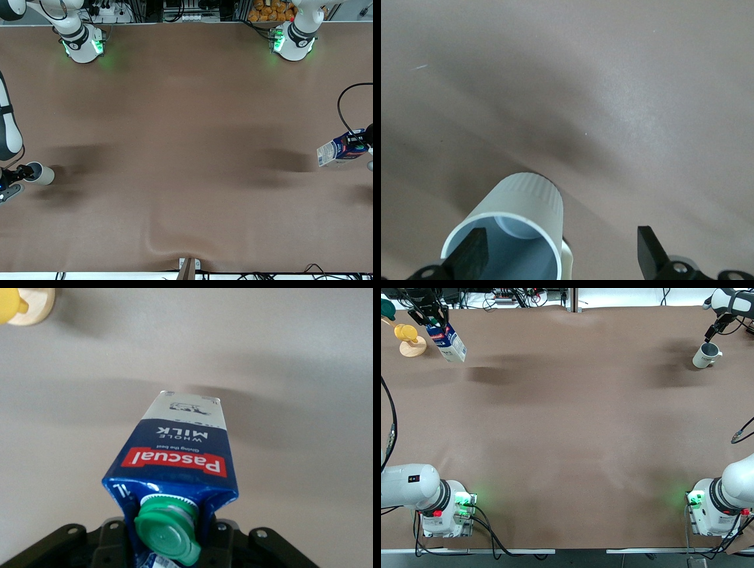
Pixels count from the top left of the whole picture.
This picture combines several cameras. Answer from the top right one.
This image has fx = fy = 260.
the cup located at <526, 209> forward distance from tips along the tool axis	2.0 cm
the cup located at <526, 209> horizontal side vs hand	Left
